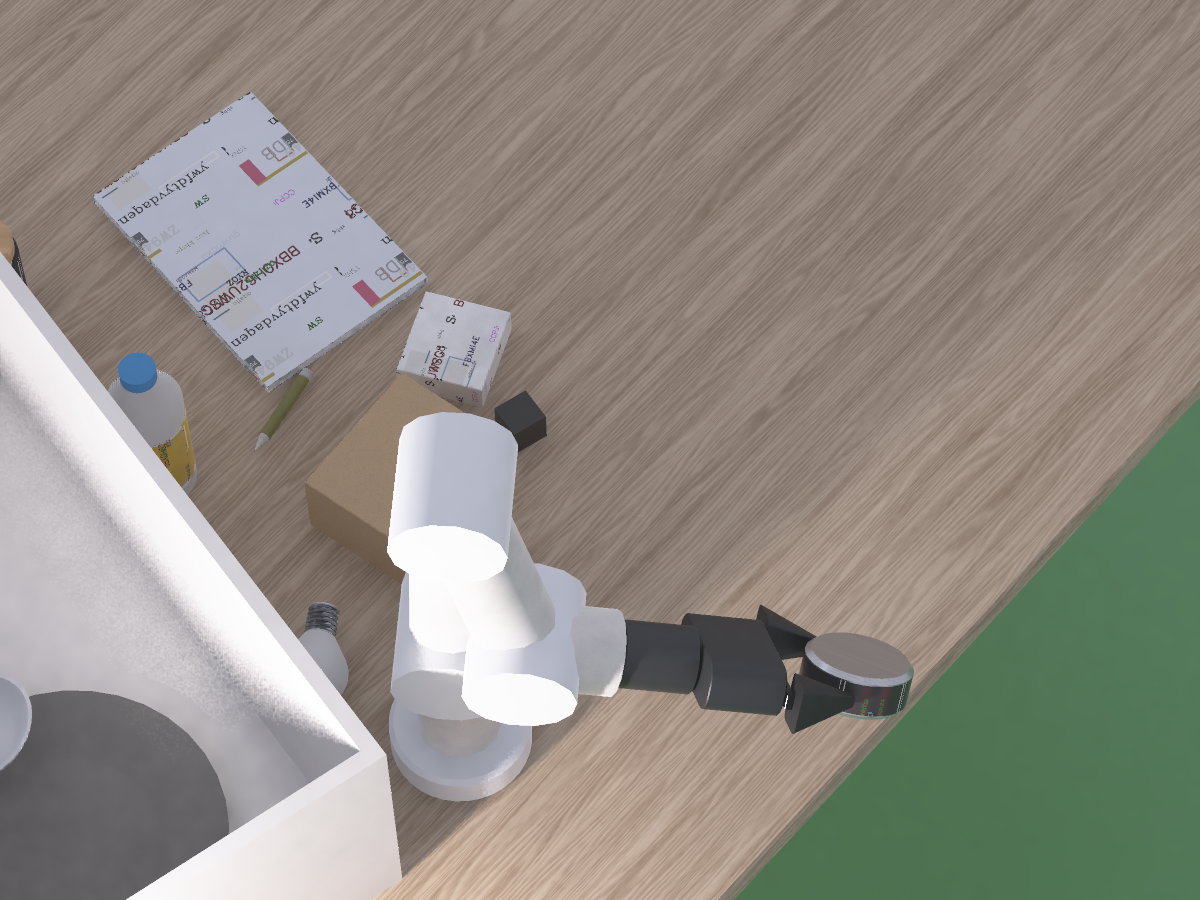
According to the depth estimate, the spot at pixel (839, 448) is 11.7 ft from the camera.
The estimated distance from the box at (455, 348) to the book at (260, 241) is 0.7 ft.
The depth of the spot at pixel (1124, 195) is 12.1 ft.
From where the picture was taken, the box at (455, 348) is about 11.7 ft away.
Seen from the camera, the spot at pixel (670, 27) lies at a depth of 12.4 ft.
